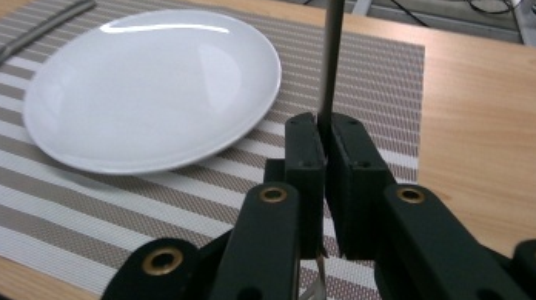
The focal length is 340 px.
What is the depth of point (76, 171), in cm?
23.2
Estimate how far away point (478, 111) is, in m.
0.28
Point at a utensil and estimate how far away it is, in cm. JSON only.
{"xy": [77, 8], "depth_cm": 37.3}
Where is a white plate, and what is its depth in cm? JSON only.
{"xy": [154, 88], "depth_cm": 28.6}
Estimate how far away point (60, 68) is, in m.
0.29
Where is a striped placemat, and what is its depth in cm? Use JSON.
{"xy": [62, 219], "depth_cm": 20.8}
